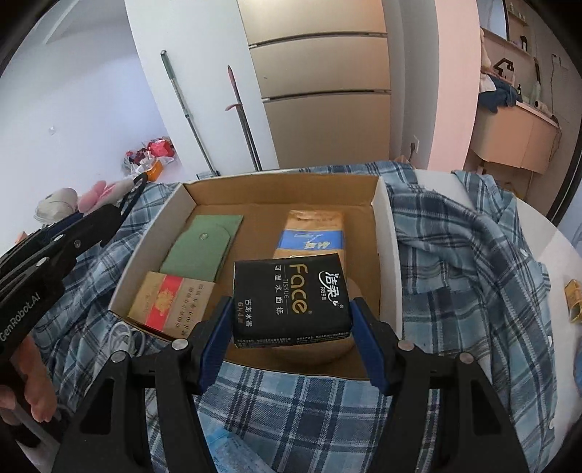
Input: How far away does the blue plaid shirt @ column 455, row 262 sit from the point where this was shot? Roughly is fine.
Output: 163 mm
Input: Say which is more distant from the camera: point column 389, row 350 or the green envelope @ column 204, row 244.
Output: the green envelope @ column 204, row 244
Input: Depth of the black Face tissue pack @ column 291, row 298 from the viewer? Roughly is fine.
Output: 114 mm
